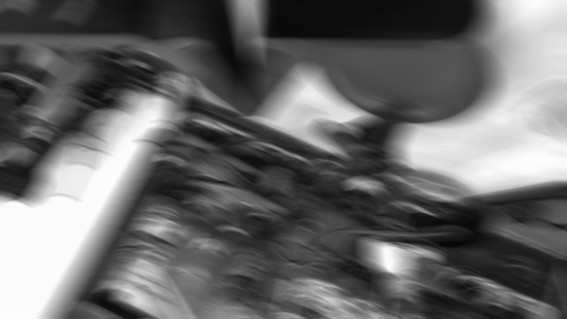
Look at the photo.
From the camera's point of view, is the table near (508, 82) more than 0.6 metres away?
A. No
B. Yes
A
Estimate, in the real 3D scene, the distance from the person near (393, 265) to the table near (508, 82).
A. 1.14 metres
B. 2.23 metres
B
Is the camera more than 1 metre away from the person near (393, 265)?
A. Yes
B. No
A
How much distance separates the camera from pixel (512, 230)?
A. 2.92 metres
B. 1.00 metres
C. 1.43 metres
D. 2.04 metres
A
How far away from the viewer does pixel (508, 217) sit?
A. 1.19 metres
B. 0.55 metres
B
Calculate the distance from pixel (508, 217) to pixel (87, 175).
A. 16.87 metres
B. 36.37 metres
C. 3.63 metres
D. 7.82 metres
C
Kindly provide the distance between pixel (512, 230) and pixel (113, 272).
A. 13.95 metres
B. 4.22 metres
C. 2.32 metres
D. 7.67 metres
B
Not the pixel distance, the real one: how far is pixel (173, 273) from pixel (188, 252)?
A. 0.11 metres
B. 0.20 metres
A
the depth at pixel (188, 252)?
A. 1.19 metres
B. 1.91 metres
A
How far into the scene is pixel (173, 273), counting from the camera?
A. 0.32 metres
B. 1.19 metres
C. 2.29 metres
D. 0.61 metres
B
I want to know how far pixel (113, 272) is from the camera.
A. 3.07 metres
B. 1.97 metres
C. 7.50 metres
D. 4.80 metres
A
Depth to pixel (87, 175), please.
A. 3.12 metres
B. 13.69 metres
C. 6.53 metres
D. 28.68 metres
A
